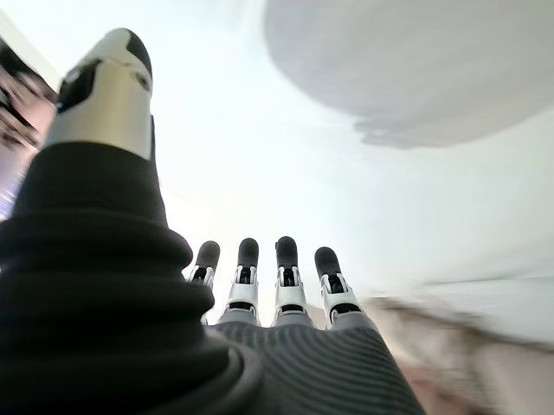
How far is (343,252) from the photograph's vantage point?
24.90 inches

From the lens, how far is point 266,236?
2.285 feet

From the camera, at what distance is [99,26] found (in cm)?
34.1

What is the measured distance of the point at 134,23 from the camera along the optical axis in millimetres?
315
